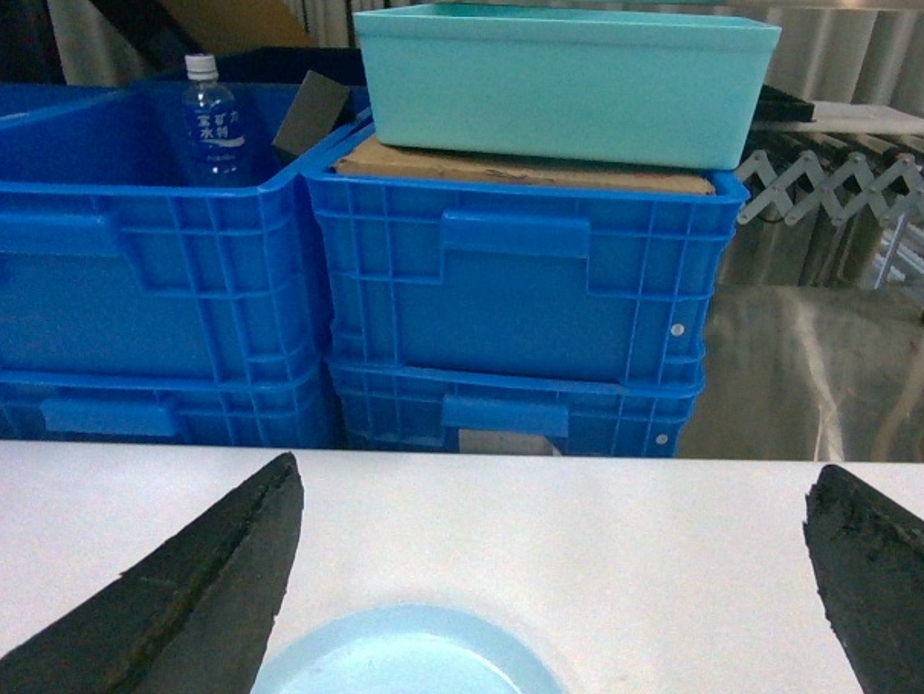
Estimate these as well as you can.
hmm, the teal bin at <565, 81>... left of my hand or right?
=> Right.
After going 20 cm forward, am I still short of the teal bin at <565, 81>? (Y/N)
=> Y.
